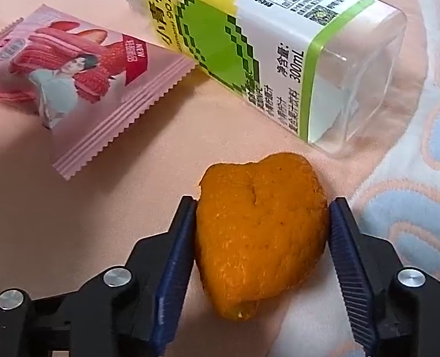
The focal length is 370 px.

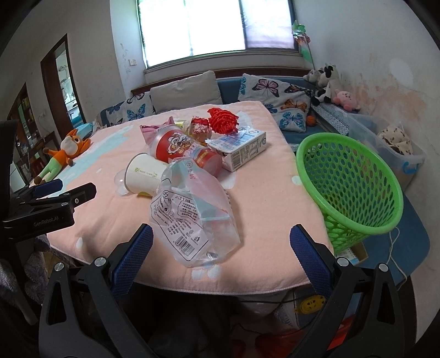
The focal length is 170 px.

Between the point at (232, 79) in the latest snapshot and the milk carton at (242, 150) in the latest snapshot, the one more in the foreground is the milk carton at (242, 150) in the latest snapshot.
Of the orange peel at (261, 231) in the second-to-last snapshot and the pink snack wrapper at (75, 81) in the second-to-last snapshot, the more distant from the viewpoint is the pink snack wrapper.
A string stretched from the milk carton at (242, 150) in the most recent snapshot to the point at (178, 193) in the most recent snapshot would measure 5.9 in.
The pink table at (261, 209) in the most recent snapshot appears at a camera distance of 9.0 in.
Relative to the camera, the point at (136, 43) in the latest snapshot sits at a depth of 57.4 in.
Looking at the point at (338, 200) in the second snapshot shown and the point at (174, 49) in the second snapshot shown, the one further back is the point at (174, 49) in the second snapshot shown.
